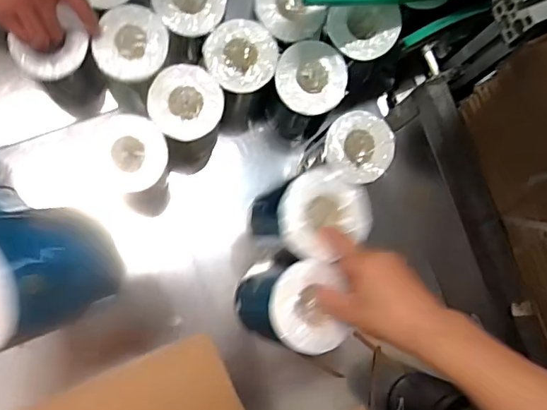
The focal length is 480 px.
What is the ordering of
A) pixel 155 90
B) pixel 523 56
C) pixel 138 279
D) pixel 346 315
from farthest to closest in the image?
pixel 138 279, pixel 155 90, pixel 523 56, pixel 346 315

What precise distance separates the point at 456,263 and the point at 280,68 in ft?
1.251

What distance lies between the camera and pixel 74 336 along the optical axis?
70.1 cm

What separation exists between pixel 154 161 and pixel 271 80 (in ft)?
0.594

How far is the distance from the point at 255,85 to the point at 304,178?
0.209 meters

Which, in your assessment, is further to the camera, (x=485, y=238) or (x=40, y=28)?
(x=485, y=238)

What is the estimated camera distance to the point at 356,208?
19.80 inches

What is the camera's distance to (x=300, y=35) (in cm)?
65.9

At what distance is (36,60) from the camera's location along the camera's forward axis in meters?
0.591

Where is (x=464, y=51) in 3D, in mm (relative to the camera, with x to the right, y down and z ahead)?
(238, -189, 676)

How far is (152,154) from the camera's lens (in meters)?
0.598

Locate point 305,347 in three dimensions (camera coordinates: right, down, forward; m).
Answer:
(0.031, 0.143, 0.472)

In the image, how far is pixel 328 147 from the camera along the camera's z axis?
25.28 inches

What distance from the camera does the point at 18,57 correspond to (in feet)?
1.944

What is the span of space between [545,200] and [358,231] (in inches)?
8.54

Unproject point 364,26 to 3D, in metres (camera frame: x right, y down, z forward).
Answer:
(0.108, -0.216, 0.653)

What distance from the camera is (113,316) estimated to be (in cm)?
73.8

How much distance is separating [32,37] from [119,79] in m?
0.104

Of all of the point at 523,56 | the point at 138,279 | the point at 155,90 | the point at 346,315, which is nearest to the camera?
the point at 346,315

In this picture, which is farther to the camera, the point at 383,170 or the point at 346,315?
the point at 383,170

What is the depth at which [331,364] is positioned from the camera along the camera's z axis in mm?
943

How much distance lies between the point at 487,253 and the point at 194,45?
46.5 centimetres

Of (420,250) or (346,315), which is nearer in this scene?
(346,315)
